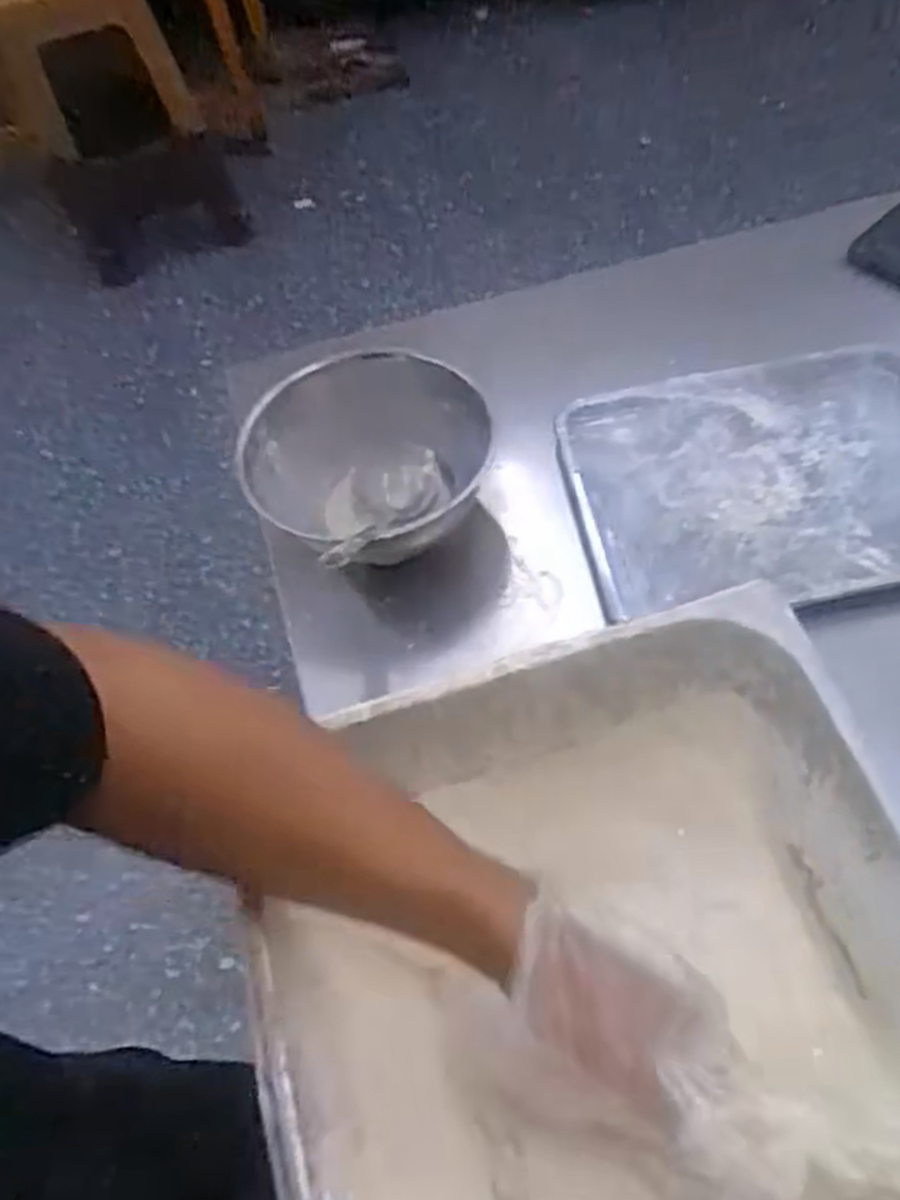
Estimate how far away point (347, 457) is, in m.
0.663
